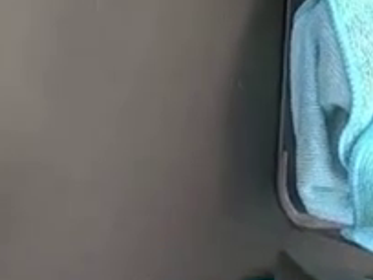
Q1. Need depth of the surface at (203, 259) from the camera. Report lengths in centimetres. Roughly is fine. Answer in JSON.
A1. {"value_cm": 32}

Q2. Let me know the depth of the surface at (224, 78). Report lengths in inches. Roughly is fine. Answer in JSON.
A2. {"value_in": 13}

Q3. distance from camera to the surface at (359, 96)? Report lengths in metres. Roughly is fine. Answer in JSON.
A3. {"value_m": 0.29}

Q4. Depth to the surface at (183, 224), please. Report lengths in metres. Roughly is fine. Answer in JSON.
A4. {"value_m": 0.31}

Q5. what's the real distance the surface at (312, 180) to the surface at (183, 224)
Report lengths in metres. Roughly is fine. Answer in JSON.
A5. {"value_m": 0.07}

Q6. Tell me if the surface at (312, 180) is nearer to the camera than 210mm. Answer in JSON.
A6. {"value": false}

